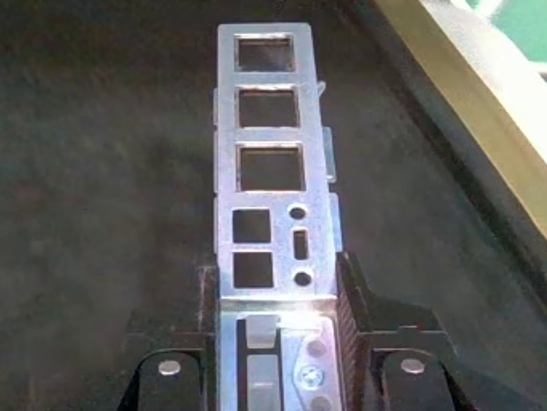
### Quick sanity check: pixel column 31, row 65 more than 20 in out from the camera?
No.

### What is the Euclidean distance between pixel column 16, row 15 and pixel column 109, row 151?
~2.9 in.

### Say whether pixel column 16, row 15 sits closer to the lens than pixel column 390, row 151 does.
Yes.

